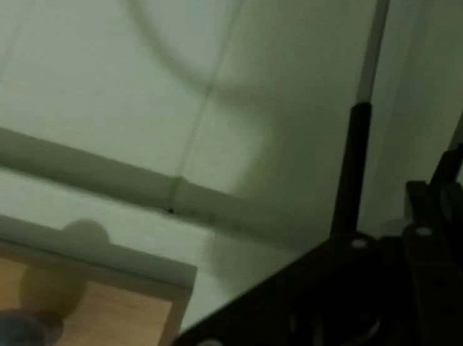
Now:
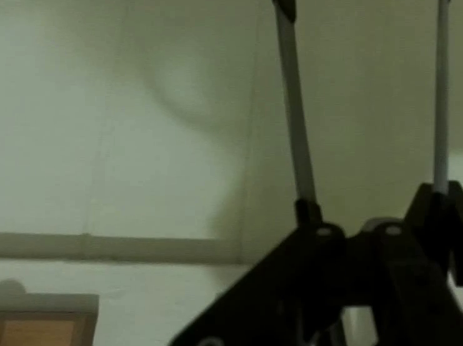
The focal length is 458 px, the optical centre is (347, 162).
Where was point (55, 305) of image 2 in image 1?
[143, 268]
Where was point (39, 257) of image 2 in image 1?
[122, 192]
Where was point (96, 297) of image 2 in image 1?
[193, 269]
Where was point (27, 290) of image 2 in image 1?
[112, 240]
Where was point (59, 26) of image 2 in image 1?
out of view
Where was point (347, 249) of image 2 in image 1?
on the gripper
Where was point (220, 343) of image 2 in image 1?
on the gripper
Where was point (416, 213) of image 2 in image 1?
on the gripper
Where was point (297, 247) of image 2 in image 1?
on the gripper
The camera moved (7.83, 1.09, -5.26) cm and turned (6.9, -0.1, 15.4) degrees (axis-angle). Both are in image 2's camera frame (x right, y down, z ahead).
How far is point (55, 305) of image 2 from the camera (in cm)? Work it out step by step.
Same point in image 1: (143, 268)
Lens distortion: small
With the camera's turn undone = (143, 268) rotated by (-6.9, 0.1, -15.4) degrees = (180, 381)
Disparity in x = 180 - 55 = 125 px
Pixels from centre = 180 - 347 = -167 px
Depth = (focal length * move right - pixels from centre * move ahead) / disparity = (458 * 7.83 - (-167) * (-5.26)) / 125 = (3586.14 - 878.42) / 125 = 2707.72 / 125 = 21.7 cm
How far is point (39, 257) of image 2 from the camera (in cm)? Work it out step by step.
Same point in image 1: (122, 192)
Lens distortion: small
With the camera's turn undone = (122, 192) rotated by (-6.9, 0.1, -15.4) degrees = (142, 308)
Disparity in x = 142 - 39 = 103 px
Pixels from centre = 142 - 347 = -205 px
Depth = (focal length * move right - pixels from centre * move ahead) / disparity = (458 * 7.83 - (-205) * (-5.26)) / 103 = (3586.14 - 1078.3) / 103 = 2507.84 / 103 = 24.3 cm
